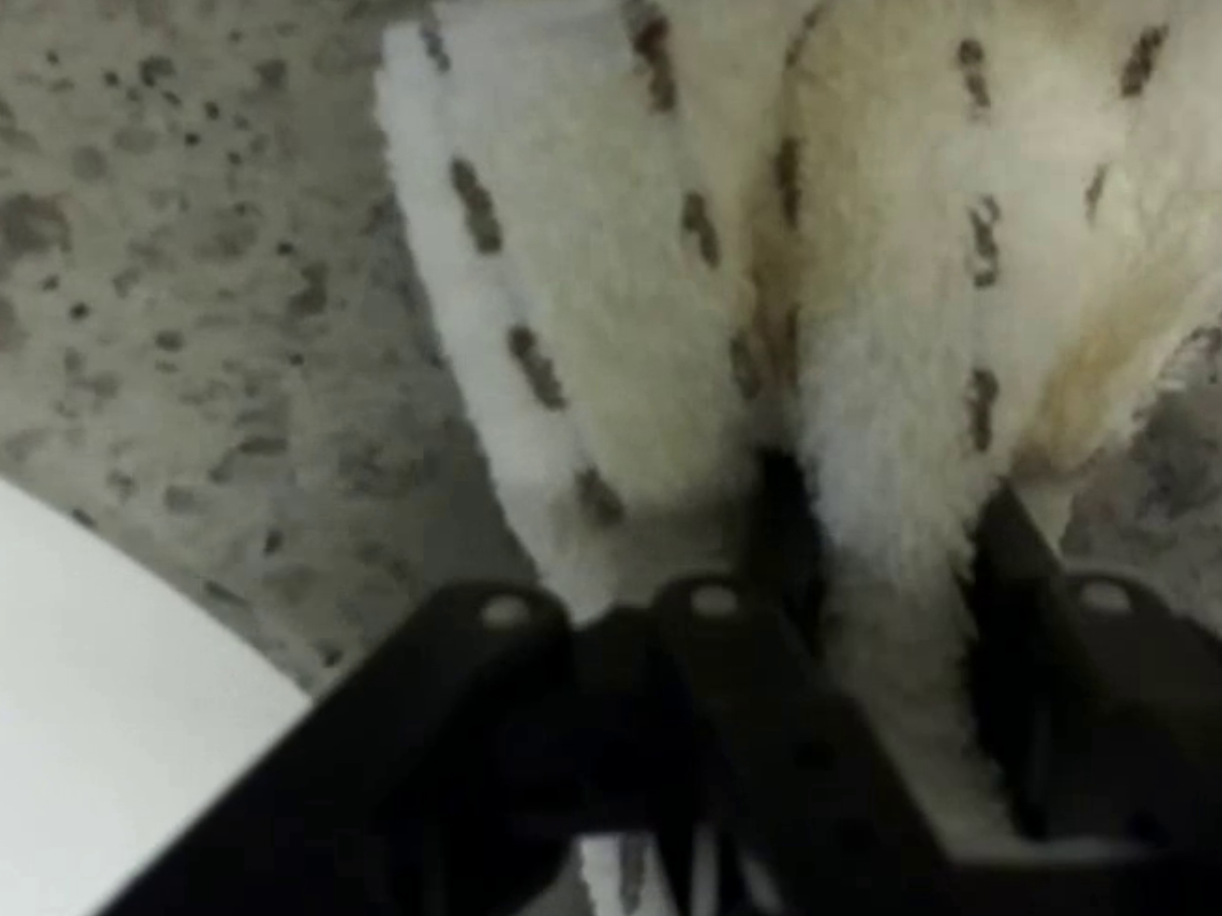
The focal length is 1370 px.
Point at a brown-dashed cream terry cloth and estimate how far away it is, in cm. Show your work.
Location: (855, 92)
Edge pixels: (416, 19), (1176, 350)
Apparent span = sqrt((1176 - 416)^2 + (350 - 19)^2) = 829 px
Physical span: about 9.0 cm
Depth = focal length * physical span / apparent span = 1370 * 9.0 / 829 = 14.9 cm
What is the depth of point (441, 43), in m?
0.147
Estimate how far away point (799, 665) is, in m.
0.108
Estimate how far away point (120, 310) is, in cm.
16.2
